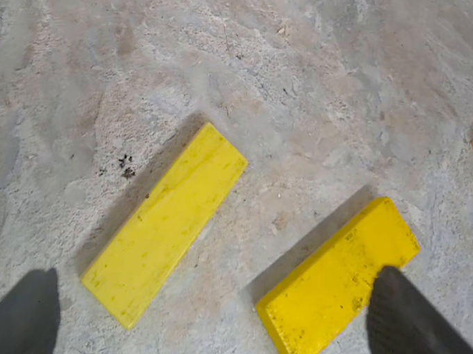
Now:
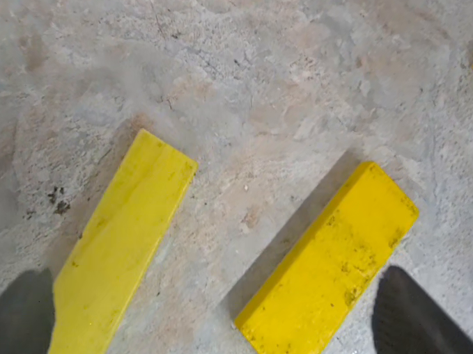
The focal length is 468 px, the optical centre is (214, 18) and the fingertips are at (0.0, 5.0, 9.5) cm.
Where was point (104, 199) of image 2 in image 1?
[170, 172]
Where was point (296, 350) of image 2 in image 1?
[308, 337]
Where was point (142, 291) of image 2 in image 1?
[184, 259]
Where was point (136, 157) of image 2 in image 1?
[201, 144]
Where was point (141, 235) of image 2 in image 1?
[195, 208]
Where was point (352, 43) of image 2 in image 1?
[378, 99]
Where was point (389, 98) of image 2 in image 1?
[403, 151]
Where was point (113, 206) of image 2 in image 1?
[177, 178]
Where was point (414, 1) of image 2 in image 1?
[432, 78]
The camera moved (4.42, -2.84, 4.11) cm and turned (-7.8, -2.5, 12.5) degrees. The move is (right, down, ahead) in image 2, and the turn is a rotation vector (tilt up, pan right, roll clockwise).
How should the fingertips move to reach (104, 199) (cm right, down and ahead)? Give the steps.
In image 1: (170, 172)
Lens distortion: small
With the camera's turn undone = (170, 172) rotated by (7.8, 2.5, -12.5) degrees = (218, 108)
Shift in x = 218 − 104 = 114 px
Pixels from centre = 218 − 214 = 4 px
Depth = (focal length × move right − pixels from centre × move ahead) ÷ shift = (468 × 4.42 − 4 × 4.11) ÷ 114 = (2068.56 − 16.44) ÷ 114 = 2052.12 ÷ 114 = 18.0 cm
Right of the camera ≈ -4.2 cm
Down from the camera ≈ 6.5 cm
Offset = (right, down, depth) − fingertips = (-4.2, 6.5, 18.0) − (0.0, 5.0, 9.5) = (-4.2, 1.5, 8.5) cm
Between the fingers? no
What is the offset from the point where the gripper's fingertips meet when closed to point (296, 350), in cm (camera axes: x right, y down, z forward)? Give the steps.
In image 1: (308, 337)
Lens distortion: small
With the camera's turn undone = (308, 337) rotated by (7.8, 2.5, -12.5) degrees = (378, 227)
Shift in y = 227 − 350 = -123 px
Pixels from centre = 227 − 18 = 209 px
Depth = (focal length × move down − pixels from centre × move ahead) ÷ shift = (468 × (-2.84) − 209 × 4.11) ÷ (-123) = (-1329.12 − 858.99) ÷ (-123) = -2188.11 ÷ (-123) = 17.8 cm
Right of the camera ≈ 3.2 cm
Down from the camera ≈ 11.8 cm
Offset = (right, down, depth) − fingertips = (3.2, 11.8, 17.8) − (0.0, 5.0, 9.5) = (3.2, 6.8, 8.3) cm
Between the fingers? no
